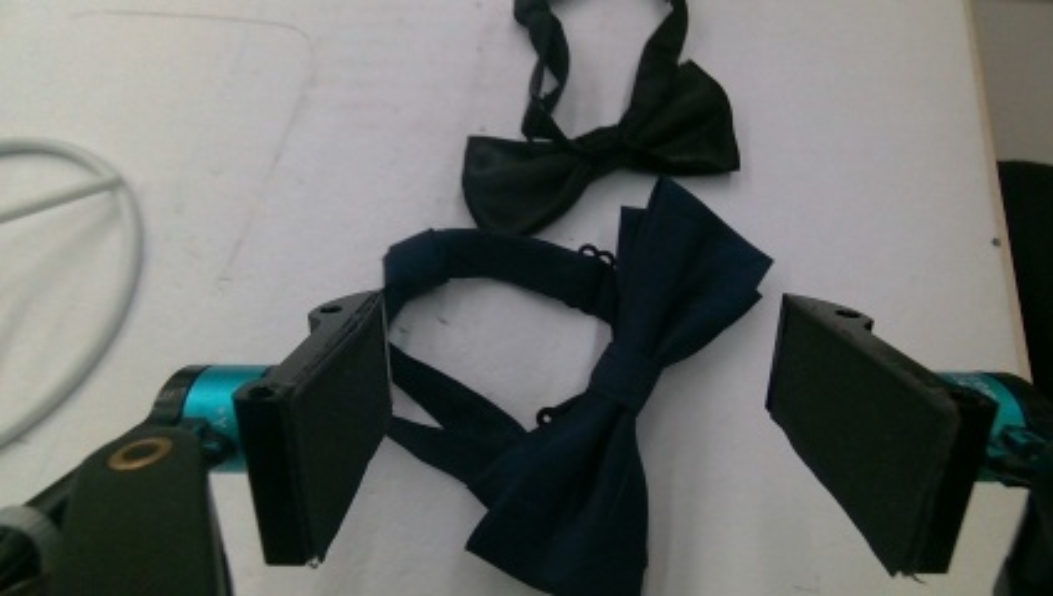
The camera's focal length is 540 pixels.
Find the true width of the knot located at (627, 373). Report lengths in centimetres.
1.7 centimetres
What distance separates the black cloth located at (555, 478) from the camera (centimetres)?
14.5 centimetres
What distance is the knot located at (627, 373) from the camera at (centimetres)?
15.2 centimetres
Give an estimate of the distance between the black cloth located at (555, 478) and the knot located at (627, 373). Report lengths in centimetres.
3.5 centimetres
